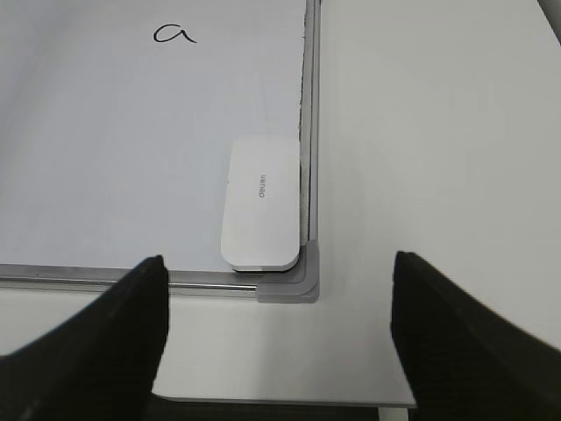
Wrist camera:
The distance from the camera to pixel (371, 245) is 14.3 inches.
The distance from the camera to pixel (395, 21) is 20.7 inches.
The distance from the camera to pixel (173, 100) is 18.2 inches.
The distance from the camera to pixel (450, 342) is 3.4 inches.
